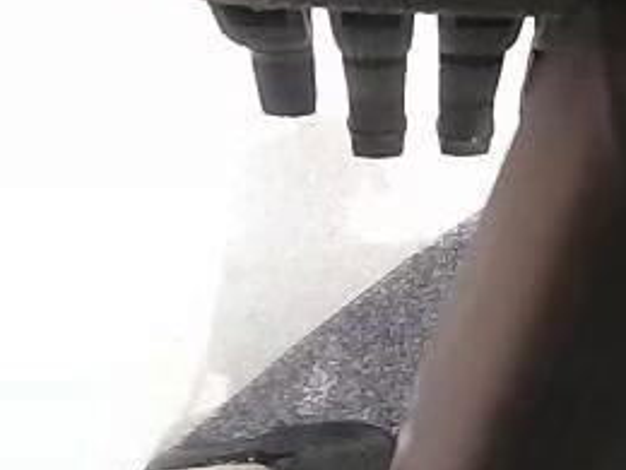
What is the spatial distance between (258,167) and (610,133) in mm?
581

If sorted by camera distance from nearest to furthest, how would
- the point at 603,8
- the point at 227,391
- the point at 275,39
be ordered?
1. the point at 603,8
2. the point at 275,39
3. the point at 227,391

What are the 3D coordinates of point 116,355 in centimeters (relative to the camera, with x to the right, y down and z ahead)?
(-15.1, 9.4, 60.5)

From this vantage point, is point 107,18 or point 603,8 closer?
point 603,8

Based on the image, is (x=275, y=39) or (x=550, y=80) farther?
(x=275, y=39)

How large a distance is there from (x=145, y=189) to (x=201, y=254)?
2.83 inches

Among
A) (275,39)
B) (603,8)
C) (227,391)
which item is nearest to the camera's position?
(603,8)

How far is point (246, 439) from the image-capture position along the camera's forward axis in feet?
1.903

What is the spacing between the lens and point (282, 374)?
60.4 cm

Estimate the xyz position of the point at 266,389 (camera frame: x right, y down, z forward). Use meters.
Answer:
(-0.035, 0.124, 0.603)

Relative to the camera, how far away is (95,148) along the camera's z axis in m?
0.634

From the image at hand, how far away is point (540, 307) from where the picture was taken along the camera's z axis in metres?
0.072

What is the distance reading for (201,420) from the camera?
23.54 inches

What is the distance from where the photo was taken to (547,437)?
84mm

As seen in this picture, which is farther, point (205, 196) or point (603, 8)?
point (205, 196)

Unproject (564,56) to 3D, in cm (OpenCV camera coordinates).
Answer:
(2.5, -1.7, 6.7)

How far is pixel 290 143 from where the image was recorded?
640 millimetres

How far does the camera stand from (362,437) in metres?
0.576

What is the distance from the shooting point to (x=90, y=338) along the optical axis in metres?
0.607

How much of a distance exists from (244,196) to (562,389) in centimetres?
56.0

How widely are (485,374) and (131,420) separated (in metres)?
0.549

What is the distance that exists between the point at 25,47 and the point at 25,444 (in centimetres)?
32.4
